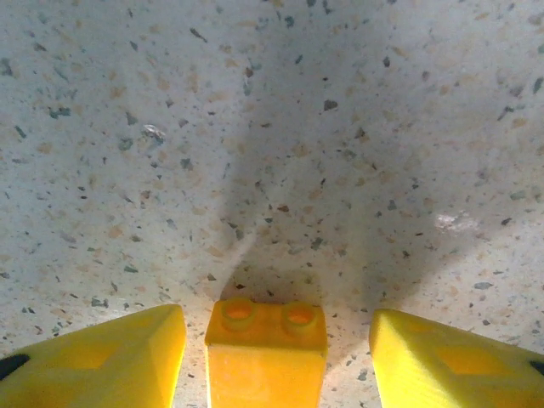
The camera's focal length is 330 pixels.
Question: How far is the point at [119, 100] to the point at [17, 154]? Give it in cm. Return JSON.
Answer: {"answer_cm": 3.1}

Question: how far apart the point at [348, 302] and the point at [124, 96]
Give it in cm. Return JSON.
Answer: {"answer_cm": 7.8}

Question: Give me the depth of the point at [348, 302]. Give it in cm. Return JSON.
Answer: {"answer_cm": 9.4}

Question: Depth of the point at [17, 154] from the viewer? Give it in cm. Return JSON.
Answer: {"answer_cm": 7.9}

Question: Estimate the camera's range to the point at [99, 188]. Give it in cm. Return JSON.
Answer: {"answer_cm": 8.2}

